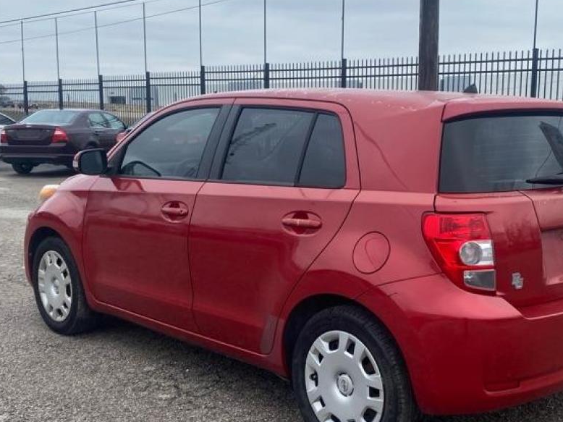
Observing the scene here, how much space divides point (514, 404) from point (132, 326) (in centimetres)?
316

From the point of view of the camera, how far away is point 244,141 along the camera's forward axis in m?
4.26

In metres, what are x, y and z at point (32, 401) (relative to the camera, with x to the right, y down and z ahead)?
(-1.31, 1.01, 4.35)

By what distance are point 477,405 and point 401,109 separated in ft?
4.29

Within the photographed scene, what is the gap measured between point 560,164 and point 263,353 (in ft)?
5.42

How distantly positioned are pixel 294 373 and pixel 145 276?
129 centimetres

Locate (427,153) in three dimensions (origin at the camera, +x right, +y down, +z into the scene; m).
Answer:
(0.61, -0.24, 3.39)

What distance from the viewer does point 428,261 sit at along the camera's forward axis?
3.23 m

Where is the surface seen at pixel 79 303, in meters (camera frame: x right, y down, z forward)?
(-1.31, 0.60, 5.35)

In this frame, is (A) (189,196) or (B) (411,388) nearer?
(B) (411,388)

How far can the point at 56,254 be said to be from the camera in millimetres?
5543

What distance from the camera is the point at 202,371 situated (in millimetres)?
4778

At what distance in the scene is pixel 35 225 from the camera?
18.5 ft

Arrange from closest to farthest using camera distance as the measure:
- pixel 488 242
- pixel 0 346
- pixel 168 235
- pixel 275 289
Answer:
pixel 488 242 → pixel 275 289 → pixel 168 235 → pixel 0 346

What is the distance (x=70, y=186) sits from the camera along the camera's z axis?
214 inches

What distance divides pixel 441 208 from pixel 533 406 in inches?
60.9

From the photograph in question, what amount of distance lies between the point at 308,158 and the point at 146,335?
224 cm

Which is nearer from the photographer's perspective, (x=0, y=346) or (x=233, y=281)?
(x=233, y=281)

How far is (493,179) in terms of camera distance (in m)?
3.38

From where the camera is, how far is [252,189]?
403 centimetres

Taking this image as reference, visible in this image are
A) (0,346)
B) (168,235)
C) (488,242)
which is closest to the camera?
(488,242)

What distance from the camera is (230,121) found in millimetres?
4373
